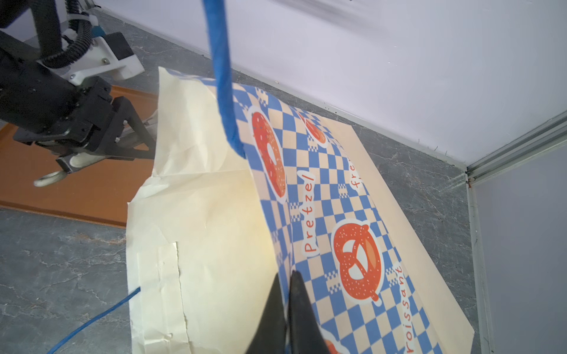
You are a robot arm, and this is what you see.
(1) If you measured straight from the spot at pixel (x=120, y=13) to the spot at pixel (x=101, y=294) with a ruler, what would you get, in mm? Format: JSON
Solution: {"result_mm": 691}
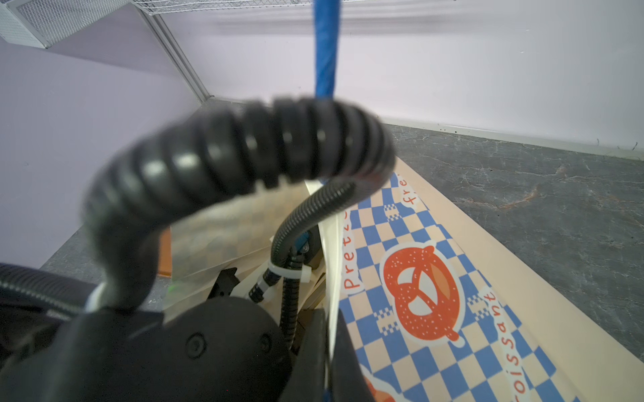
(2) If you measured straight from the spot at pixel (x=386, y=29) to the spot at pixel (x=258, y=25) with a ruler, what would you get, in mm? Format: JSON
Solution: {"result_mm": 299}
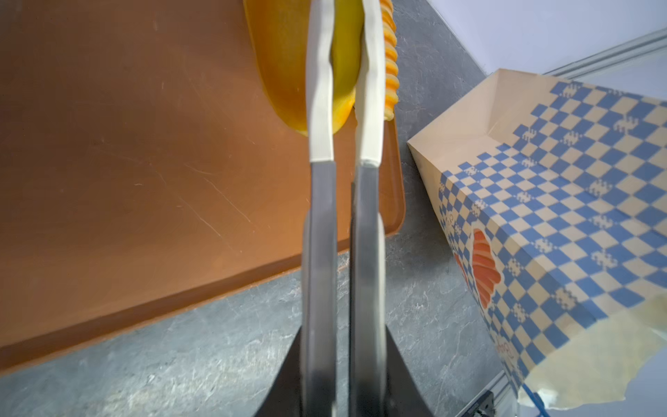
(3) If you measured straight from the spot at pixel (x=354, y=302) to the spot at pixel (x=562, y=188) with a ruler, what would you get, in mm? Format: JSON
Solution: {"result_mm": 249}
